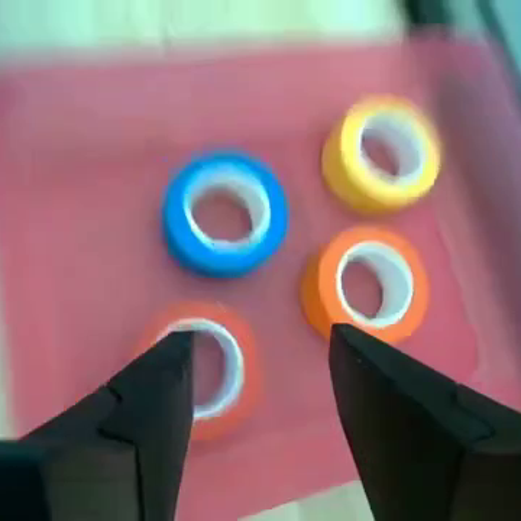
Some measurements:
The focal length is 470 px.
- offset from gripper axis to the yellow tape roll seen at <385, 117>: Right by 8.2 centimeters, up by 4.1 centimeters.
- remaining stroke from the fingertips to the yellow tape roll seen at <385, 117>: 17.1 centimeters.
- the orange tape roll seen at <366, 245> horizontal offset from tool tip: Right by 6.6 centimeters.
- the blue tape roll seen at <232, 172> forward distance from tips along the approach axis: 13.7 centimeters.
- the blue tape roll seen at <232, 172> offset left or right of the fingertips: Left by 0.3 centimeters.
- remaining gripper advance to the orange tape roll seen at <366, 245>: 13.0 centimeters.
